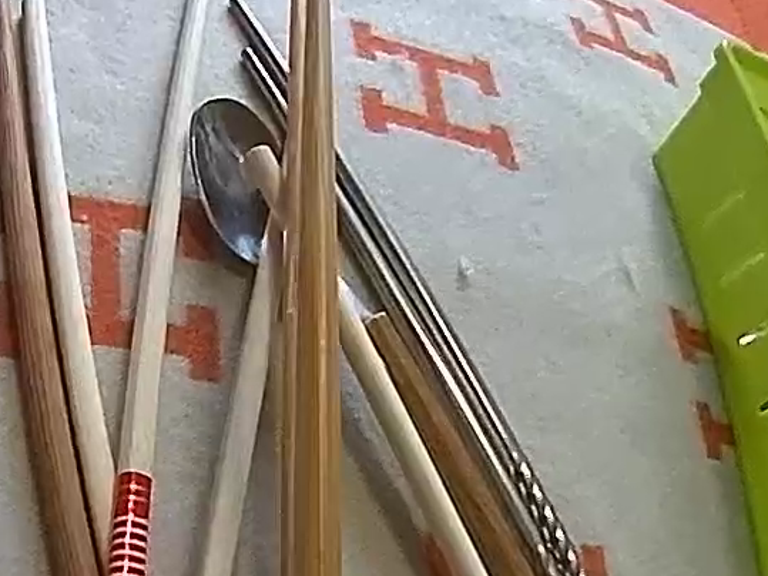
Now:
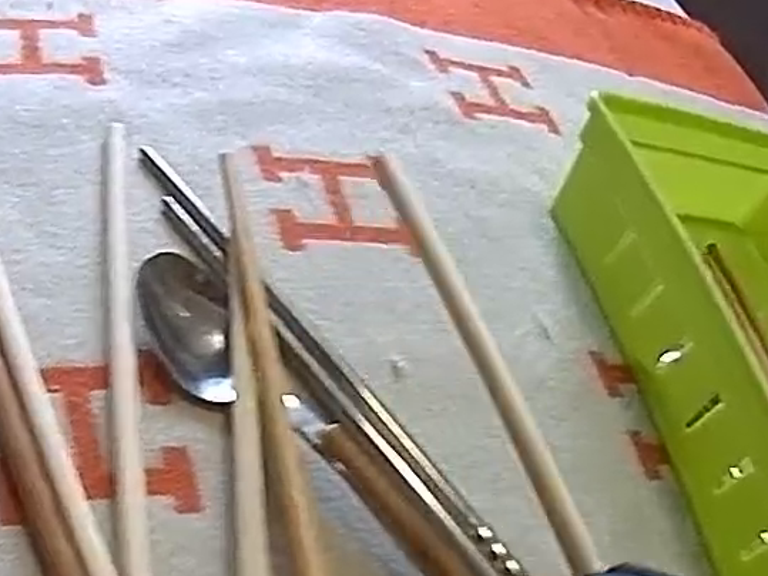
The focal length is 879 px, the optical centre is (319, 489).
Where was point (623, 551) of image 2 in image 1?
[669, 527]
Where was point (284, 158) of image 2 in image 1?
[382, 39]
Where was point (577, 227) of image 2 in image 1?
[680, 181]
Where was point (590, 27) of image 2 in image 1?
out of view
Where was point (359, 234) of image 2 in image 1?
[449, 131]
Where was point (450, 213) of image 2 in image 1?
[550, 132]
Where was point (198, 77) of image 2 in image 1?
out of view
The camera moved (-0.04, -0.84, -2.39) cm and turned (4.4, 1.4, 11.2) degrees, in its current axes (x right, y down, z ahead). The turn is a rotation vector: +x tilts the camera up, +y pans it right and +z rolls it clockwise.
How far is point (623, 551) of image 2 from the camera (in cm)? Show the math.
Match in image 1: (669, 527)
Lens distortion: too large to triangulate
Depth by eye ≈ 22.9 cm
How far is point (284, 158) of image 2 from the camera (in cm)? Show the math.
Match in image 1: (382, 39)
Lens distortion: too large to triangulate
Depth by eye ≈ 26.1 cm
